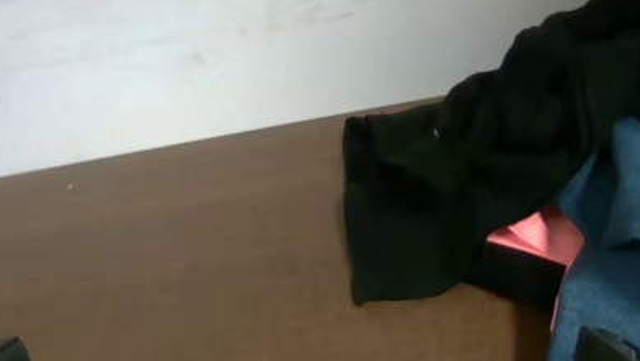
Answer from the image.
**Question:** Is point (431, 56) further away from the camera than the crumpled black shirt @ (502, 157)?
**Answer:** yes

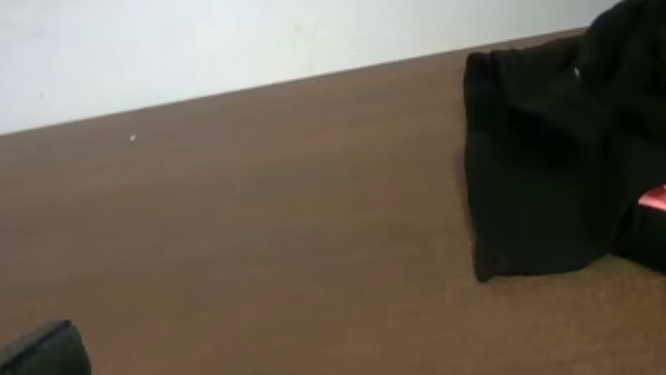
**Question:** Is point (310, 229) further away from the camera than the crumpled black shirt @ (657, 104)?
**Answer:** yes

